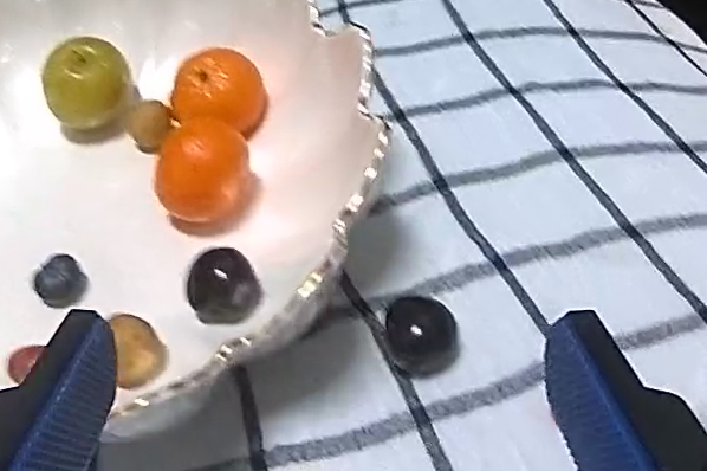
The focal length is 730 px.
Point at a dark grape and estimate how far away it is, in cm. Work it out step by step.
Location: (224, 282)
Opposite edges: (189, 304), (255, 271)
Size in pixels = √((255 − 189)² + (304 − 271)²) = 74 px
Real size ≈ 2.8 cm
Depth = focal length × real size ÷ size in pixels = 730 × 2.8 ÷ 74 = 27.6 cm
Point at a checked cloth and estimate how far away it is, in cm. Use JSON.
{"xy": [576, 155], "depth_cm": 33.0}
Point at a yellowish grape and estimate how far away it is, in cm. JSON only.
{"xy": [135, 347], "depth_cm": 24.2}
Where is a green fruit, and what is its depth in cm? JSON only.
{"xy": [85, 81], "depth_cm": 34.4}
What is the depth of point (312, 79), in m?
0.331
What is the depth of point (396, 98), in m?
0.379
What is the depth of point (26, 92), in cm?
37.7
